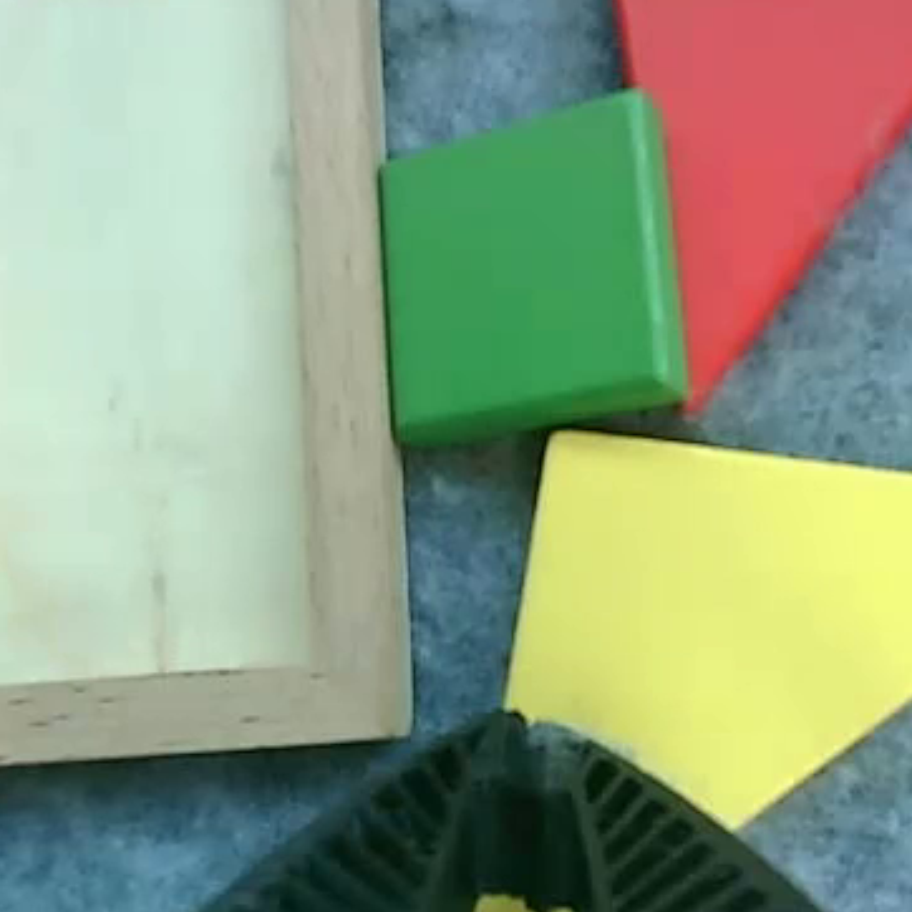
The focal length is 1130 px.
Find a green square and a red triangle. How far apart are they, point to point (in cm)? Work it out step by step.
Green square: pixel (527, 263), depth ≈ 13.2 cm
Red triangle: pixel (787, 66), depth ≈ 13.5 cm
Offset across the image ≈ 3.9 cm
Depth offset = 13.5 - 13.2 = 0.3 cm
Straight-line distance = √(offset across the image² + depth offset²) = √(3.9² + 0.3²) = 3.9 cm
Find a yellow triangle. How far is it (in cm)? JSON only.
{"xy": [774, 610], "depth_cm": 12.5}
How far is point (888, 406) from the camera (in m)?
0.135
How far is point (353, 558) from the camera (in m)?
0.131
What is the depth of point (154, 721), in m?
0.131
